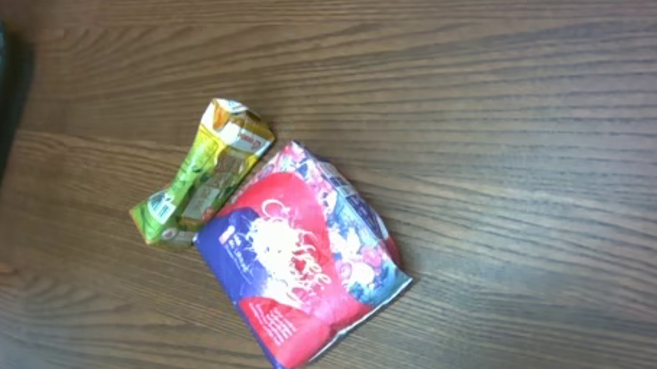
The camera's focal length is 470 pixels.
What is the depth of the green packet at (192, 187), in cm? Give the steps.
True size ≈ 13.8 cm
Opposite edges: (151, 244), (249, 111)
Size in pixels = √((249 - 151)² + (244 - 111)²) = 165 px
Depth = focal length · true size / size in pixels = 470 · 13.8 / 165 = 39.3 cm
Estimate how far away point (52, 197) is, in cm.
53.2
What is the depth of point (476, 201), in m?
0.34
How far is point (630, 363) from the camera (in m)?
0.30
